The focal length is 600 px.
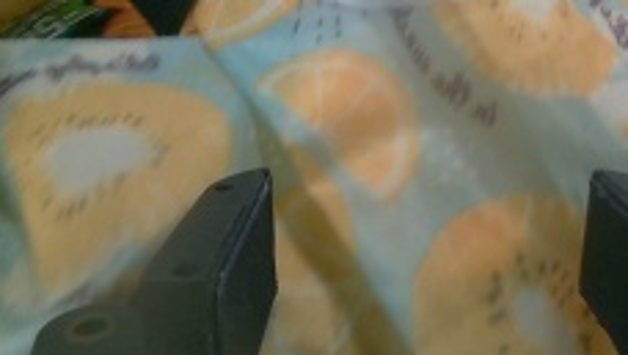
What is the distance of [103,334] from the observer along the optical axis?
64 millimetres

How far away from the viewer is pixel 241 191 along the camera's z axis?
0.091 meters

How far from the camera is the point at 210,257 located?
0.073 metres

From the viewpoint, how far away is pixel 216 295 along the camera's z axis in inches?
2.69

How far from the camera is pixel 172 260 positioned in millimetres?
73

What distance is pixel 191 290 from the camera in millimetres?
68

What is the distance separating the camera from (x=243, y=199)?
8.8 centimetres

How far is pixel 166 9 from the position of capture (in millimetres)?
139

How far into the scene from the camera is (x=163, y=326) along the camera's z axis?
68 mm
